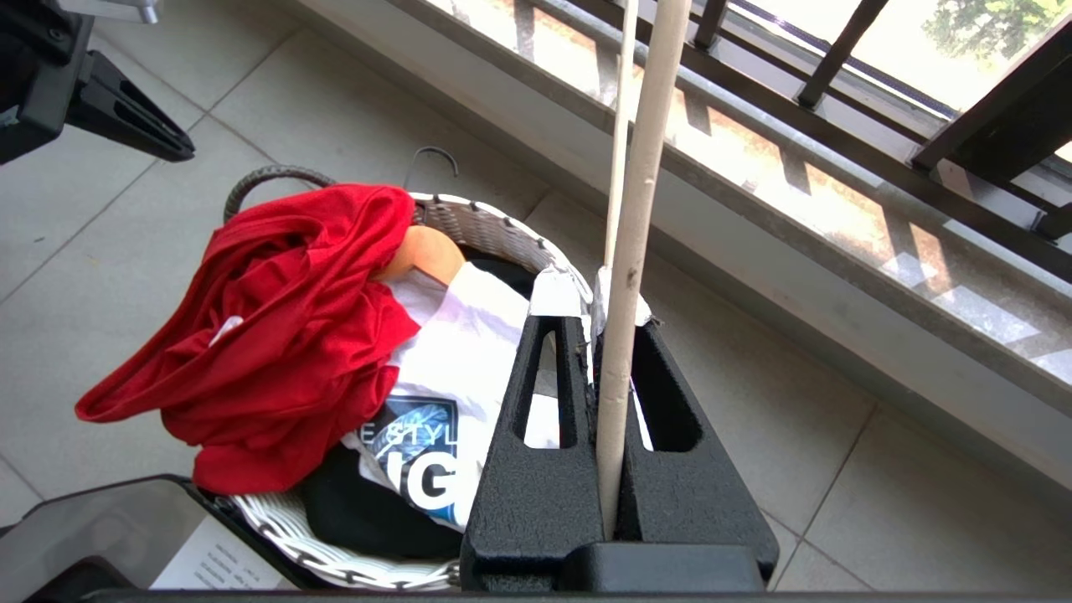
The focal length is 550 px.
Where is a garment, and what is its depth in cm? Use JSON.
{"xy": [262, 394], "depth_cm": 41.9}
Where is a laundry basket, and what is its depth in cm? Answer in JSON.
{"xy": [478, 227], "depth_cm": 55.4}
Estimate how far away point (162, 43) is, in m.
1.03
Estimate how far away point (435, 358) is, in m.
0.47
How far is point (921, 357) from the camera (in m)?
0.65
